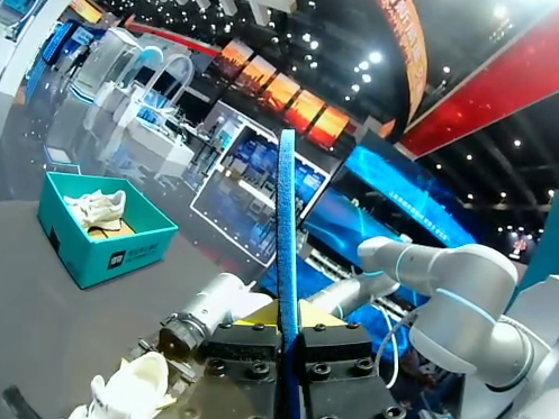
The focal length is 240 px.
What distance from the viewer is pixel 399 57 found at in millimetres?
3010

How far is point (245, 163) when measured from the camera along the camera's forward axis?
5457 millimetres

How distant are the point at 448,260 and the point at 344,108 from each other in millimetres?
5930

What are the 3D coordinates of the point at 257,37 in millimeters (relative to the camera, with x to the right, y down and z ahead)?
(-687, -4425, 4962)

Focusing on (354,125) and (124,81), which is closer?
(124,81)

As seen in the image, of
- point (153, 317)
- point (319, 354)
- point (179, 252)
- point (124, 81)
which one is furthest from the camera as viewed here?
point (124, 81)

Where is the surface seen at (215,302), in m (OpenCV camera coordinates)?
(-0.142, 0.201, 0.478)

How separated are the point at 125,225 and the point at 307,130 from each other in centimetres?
528.6

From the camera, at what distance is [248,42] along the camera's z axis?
205.87 inches

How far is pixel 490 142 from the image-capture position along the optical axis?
3058 millimetres

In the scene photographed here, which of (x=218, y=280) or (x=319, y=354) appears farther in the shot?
(x=218, y=280)

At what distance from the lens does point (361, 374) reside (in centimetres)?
6.1

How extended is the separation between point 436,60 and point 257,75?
4.272m

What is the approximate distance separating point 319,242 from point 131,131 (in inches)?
168.82

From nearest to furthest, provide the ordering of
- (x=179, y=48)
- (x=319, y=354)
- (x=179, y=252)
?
(x=319, y=354)
(x=179, y=252)
(x=179, y=48)

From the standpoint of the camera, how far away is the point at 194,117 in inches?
214.96

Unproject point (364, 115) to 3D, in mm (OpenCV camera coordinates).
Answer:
(2067, -2358, 5297)

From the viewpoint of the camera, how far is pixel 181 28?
4925 mm

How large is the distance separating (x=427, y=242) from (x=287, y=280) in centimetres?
268.5

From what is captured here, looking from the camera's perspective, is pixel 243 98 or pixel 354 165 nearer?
pixel 354 165

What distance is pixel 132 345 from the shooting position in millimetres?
374

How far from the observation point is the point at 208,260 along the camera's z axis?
0.990 metres

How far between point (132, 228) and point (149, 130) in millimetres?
4298
